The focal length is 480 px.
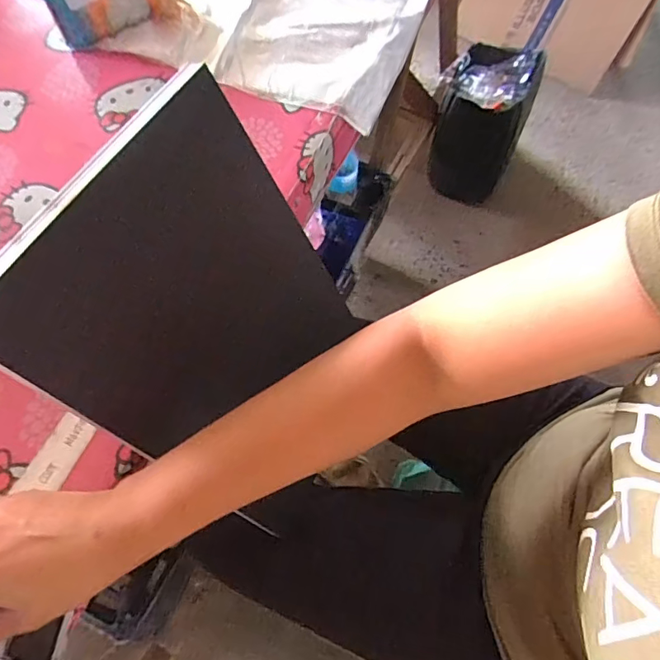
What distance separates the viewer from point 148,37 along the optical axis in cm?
57.2

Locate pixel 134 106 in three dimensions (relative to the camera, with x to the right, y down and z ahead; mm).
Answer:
(-216, -247, 536)

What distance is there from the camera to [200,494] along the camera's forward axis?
0.30 meters

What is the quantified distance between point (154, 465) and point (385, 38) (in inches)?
20.99

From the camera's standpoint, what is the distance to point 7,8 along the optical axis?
61.0 centimetres

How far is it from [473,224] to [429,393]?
1307 millimetres

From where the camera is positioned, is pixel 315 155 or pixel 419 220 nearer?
pixel 315 155

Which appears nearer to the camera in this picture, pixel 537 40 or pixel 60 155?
pixel 60 155

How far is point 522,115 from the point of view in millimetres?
1297

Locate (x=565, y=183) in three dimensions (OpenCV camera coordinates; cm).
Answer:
(76.3, -47.4, 156.5)

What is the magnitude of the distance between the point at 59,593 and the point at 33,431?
15.9 cm

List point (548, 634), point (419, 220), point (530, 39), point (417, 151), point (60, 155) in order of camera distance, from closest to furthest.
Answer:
point (548, 634) → point (60, 155) → point (417, 151) → point (419, 220) → point (530, 39)

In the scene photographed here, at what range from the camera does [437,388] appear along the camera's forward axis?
0.32 meters

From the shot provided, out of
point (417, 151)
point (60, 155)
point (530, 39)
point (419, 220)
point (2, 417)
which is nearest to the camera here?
point (2, 417)

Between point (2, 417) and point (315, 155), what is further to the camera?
point (315, 155)

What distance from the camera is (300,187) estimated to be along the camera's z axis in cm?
50.3

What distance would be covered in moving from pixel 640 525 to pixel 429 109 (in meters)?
1.39

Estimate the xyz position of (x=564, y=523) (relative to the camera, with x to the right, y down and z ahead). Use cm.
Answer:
(17.0, 14.0, 35.0)

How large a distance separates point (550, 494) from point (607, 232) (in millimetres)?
213

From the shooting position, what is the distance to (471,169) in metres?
1.44

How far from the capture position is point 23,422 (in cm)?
38.4

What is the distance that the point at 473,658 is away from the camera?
0.44 meters
